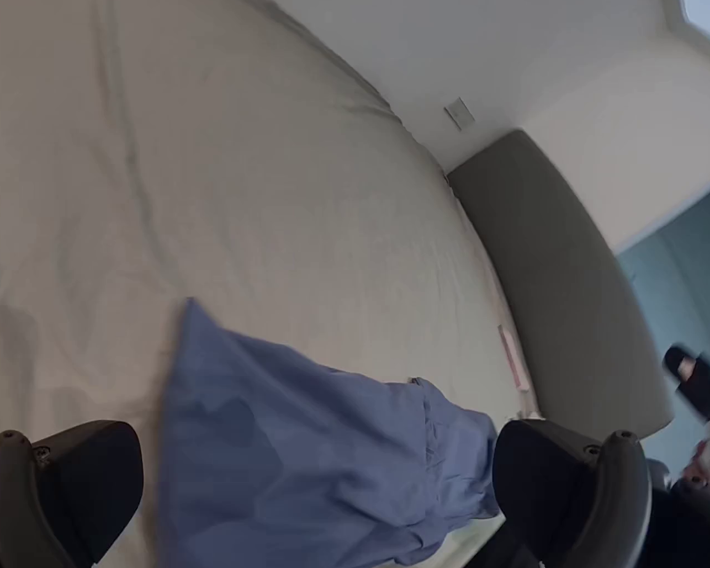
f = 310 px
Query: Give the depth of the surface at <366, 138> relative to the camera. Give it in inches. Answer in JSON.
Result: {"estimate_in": 26.5}
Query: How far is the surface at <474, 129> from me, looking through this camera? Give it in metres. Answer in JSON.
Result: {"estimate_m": 1.435}
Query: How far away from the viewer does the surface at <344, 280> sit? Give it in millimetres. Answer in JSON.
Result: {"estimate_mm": 331}
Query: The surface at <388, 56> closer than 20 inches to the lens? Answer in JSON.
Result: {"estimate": false}
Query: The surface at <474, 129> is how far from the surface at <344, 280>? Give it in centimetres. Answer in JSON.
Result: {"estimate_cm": 150.0}
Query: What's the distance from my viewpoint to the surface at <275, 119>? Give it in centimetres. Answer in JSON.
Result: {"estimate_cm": 37.3}
